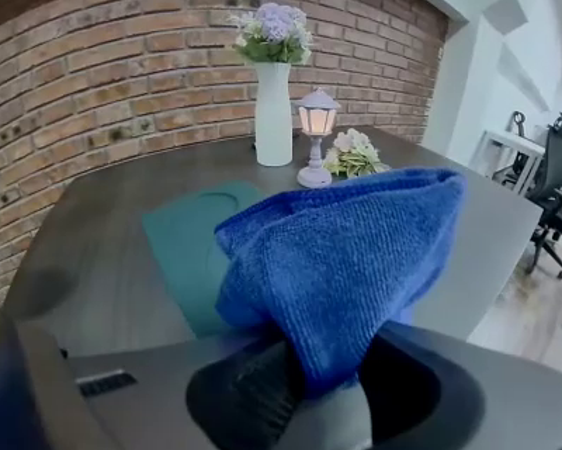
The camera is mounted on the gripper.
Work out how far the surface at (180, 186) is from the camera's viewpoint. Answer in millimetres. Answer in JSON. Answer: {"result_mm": 471}
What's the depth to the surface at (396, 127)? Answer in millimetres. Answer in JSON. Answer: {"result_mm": 987}
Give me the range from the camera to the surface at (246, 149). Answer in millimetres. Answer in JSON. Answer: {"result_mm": 636}
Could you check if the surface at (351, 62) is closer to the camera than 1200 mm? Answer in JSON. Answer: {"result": true}
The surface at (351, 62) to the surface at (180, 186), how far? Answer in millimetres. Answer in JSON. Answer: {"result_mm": 799}
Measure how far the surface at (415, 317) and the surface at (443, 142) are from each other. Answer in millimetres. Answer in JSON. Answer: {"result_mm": 1282}
